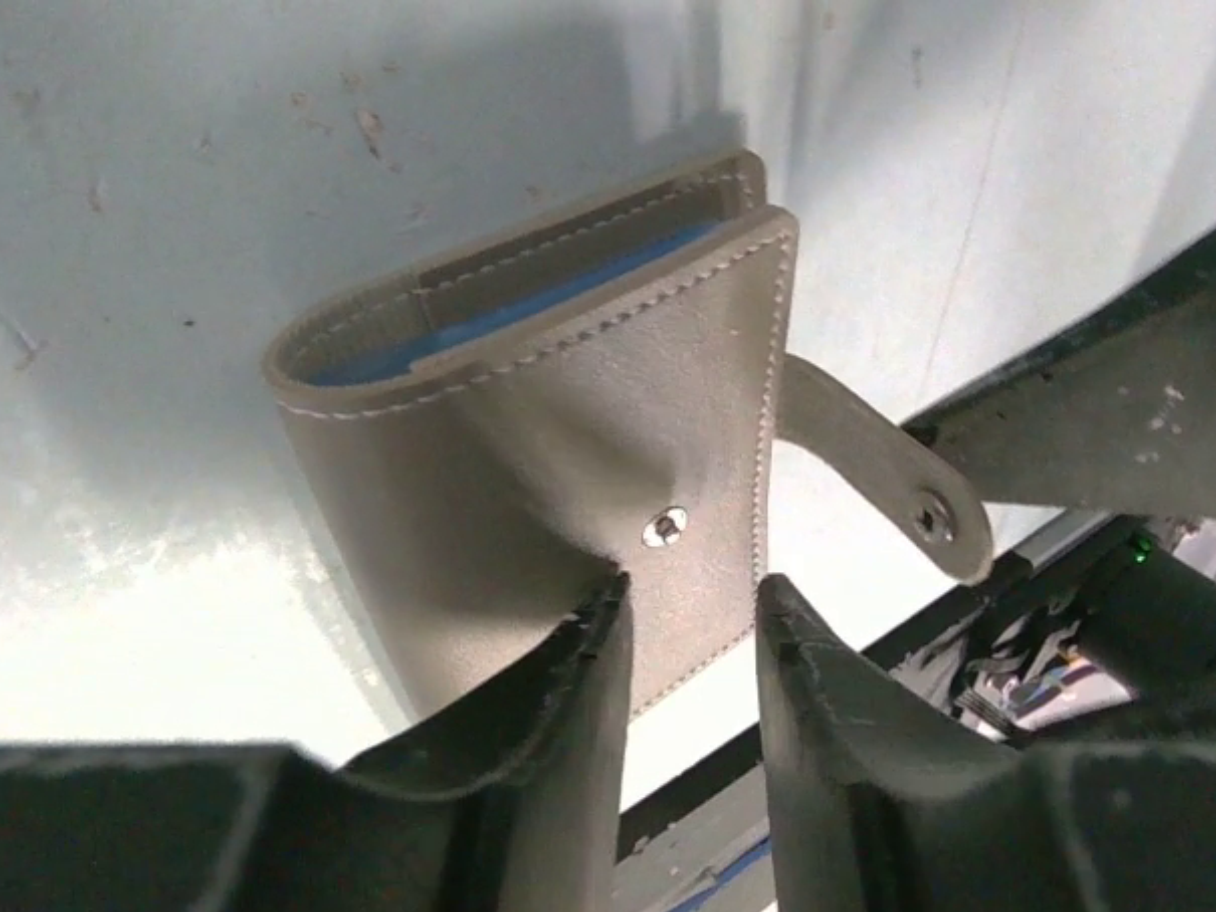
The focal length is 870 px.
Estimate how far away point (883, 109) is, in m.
0.152
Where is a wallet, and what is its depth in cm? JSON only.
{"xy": [529, 392], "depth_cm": 11.0}
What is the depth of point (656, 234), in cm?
13.0
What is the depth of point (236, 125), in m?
0.090
